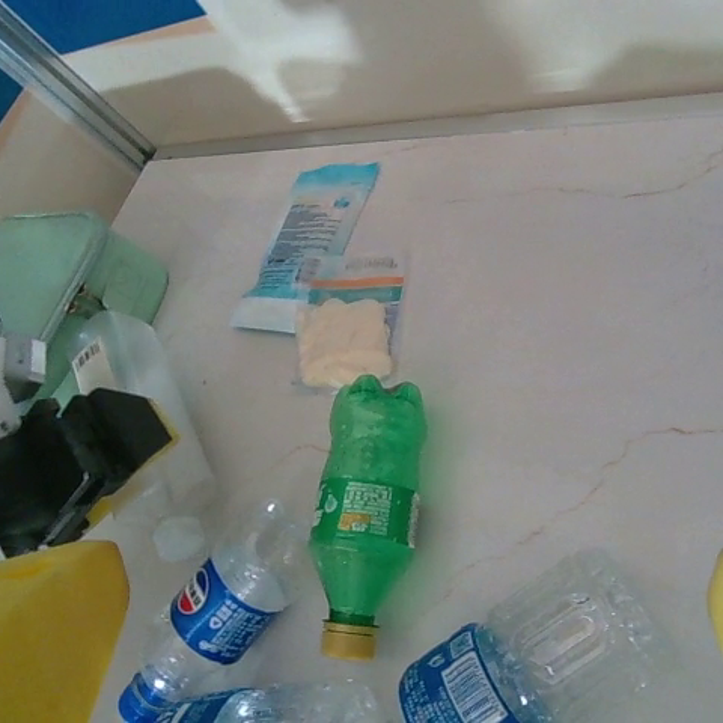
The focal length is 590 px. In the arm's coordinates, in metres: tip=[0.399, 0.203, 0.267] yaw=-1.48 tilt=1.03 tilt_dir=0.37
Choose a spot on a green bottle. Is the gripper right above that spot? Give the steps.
Green bottle: at (368, 505)
Where the gripper would land: (624, 652)
Error right in the image ≈ -0.118 m
Error up in the image ≈ 0.072 m
Image right, in the arm's axes = (cos(yaw), sin(yaw)) = (cos(-1.48), sin(-1.48)) = (0.091, -0.996)
Image up, in the arm's axes = (-sin(yaw), cos(yaw)) = (0.996, 0.091)
Move = error right * image right + error up * image up = -0.118 * (0.091, -0.996) + 0.072 * (0.996, 0.091) = (0.061, 0.124) m
Goal = tip + move = (0.399, 0.203) + (0.061, 0.124) = (0.460, 0.327) m
Length of the move = sqrt(0.061^2 + 0.124^2) = 0.138 m
Lined up (within 0.02 m)? 0.138 >= 0.02, so no
